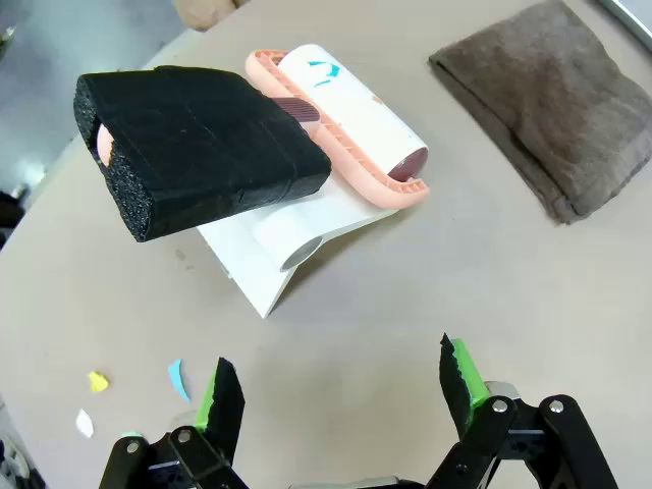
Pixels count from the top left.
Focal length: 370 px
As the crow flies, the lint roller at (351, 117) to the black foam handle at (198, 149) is 103 mm.
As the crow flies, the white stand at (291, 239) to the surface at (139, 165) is 71 mm.
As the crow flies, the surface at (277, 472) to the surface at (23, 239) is 330 mm.
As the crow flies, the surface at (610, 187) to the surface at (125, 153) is 291 mm.
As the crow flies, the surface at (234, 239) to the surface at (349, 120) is 97 mm.
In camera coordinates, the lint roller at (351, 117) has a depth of 189 mm.
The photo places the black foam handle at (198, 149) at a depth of 113 mm.
